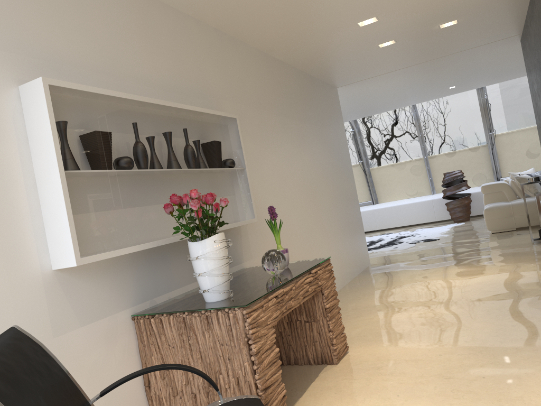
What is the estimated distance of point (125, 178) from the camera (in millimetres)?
2633

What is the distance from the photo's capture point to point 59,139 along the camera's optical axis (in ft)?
7.46

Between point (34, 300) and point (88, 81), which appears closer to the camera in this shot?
point (34, 300)

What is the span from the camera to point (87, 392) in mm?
2371

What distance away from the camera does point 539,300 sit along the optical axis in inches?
158

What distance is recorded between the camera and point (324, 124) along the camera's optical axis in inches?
261

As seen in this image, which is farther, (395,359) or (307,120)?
(307,120)

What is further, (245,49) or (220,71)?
(245,49)

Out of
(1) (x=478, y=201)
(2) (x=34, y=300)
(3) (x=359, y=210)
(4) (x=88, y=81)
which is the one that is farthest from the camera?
(1) (x=478, y=201)

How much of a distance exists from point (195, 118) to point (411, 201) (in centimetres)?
987

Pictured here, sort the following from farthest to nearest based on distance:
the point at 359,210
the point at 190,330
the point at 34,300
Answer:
the point at 359,210 > the point at 190,330 > the point at 34,300

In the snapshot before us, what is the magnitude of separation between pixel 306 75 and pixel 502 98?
7016mm

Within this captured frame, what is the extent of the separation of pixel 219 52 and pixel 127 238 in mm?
2302

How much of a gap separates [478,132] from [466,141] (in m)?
0.36

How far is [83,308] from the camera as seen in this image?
7.99 ft

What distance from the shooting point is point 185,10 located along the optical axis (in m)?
3.77

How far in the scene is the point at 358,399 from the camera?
2.78 m

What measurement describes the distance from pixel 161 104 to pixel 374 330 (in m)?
2.57

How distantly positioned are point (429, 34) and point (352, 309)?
11.2 feet

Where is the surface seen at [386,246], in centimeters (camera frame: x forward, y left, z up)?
(933, -232, -86)

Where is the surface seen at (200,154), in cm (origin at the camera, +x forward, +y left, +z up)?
(336, 50, 35)

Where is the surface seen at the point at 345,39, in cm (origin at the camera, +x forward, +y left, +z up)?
(524, -84, 183)

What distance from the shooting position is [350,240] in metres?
6.81
